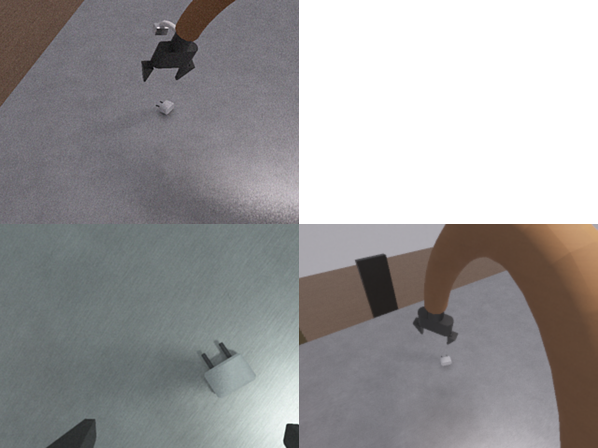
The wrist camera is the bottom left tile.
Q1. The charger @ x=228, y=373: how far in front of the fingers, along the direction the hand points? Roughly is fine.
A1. 0.10 meters.

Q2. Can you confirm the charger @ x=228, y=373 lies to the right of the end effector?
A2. yes

